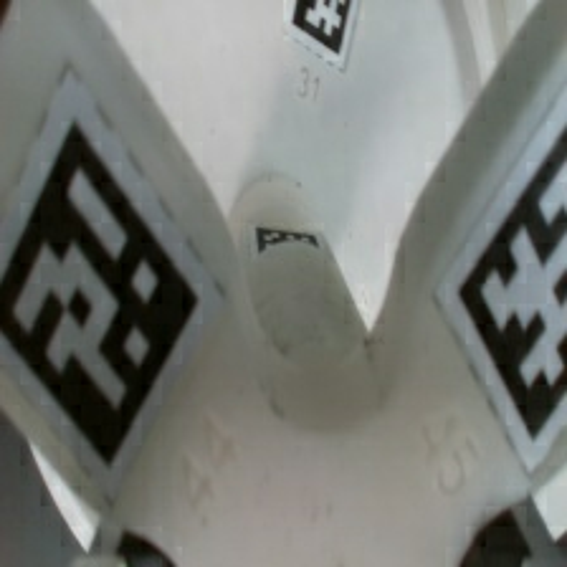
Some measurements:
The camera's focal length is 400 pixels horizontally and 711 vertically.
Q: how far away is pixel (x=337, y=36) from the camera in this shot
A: 15.3cm
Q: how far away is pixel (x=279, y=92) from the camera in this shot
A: 15.4cm
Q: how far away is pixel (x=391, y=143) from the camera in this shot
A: 16.4cm
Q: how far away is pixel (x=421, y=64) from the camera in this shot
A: 15.9cm
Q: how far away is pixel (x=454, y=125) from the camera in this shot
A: 16.6cm
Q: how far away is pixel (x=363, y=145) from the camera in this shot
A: 16.2cm
